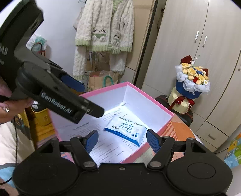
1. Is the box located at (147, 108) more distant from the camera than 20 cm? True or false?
True.
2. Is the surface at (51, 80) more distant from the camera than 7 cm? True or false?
True.
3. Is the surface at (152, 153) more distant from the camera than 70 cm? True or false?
False.
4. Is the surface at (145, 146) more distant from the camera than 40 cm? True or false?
False.
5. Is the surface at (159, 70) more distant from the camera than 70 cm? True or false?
True.
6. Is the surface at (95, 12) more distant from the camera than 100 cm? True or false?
False.
